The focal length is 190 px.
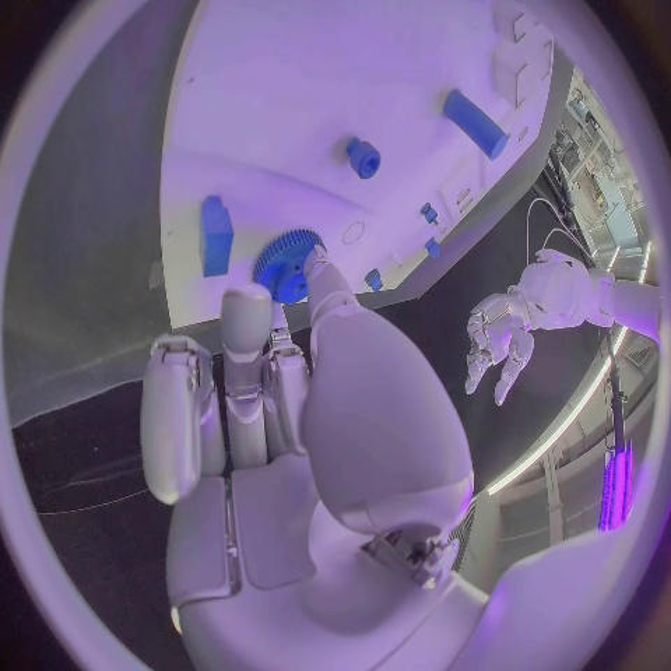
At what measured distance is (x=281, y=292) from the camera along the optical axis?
13.1cm

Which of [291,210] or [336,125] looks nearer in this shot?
[336,125]

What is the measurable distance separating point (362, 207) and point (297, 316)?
5.60 inches

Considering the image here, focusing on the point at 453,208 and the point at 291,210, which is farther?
the point at 453,208

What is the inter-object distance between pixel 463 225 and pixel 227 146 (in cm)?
41.8

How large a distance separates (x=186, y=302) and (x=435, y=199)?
0.254 metres

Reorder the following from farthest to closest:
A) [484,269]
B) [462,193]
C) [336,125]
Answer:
[484,269], [462,193], [336,125]

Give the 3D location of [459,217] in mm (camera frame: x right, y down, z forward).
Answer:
(204, -149, 235)

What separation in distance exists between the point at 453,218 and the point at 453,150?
130 mm

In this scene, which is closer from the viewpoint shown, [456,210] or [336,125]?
[336,125]

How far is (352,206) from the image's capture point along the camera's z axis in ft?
0.420

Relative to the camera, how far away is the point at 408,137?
8.6 centimetres

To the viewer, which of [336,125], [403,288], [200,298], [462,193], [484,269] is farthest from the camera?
[484,269]

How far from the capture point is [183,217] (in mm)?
69

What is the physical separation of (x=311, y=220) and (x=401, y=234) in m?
0.135

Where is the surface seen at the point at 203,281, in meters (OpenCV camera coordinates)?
(-0.084, -0.028, 0.107)

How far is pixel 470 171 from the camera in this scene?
0.145m

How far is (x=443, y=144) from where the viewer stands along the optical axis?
0.343 feet

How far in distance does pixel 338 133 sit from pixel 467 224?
0.386 m

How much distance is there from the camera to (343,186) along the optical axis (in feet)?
0.319

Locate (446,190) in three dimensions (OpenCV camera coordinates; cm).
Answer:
(12.5, -12.4, 15.7)

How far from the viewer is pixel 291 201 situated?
0.326 feet

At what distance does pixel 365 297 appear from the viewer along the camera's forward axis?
327 millimetres
